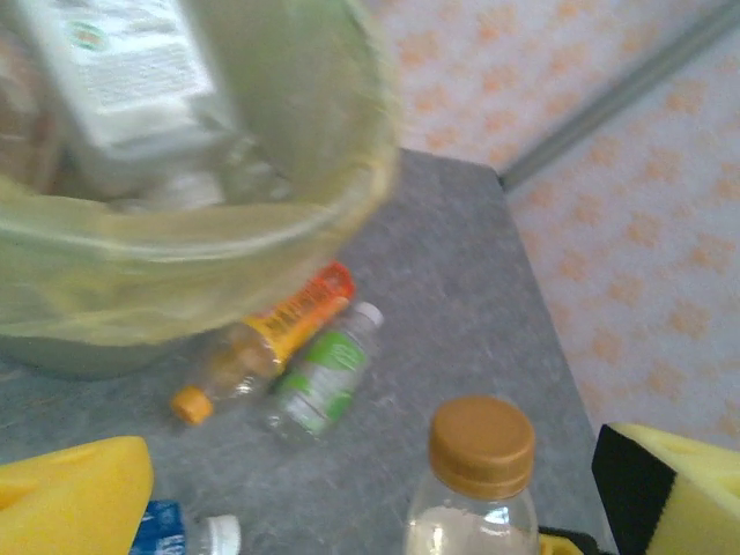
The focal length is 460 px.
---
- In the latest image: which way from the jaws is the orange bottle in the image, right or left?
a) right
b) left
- b) left
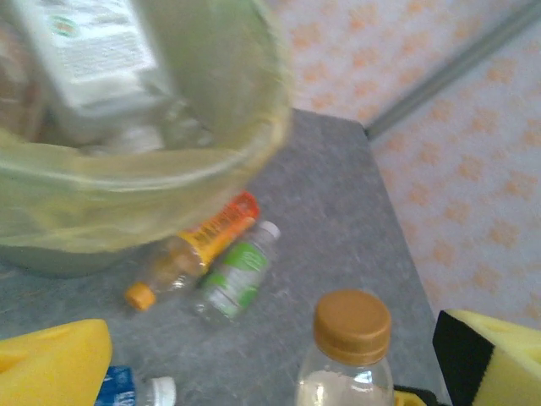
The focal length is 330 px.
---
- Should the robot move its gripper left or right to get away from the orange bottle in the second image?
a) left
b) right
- b) right
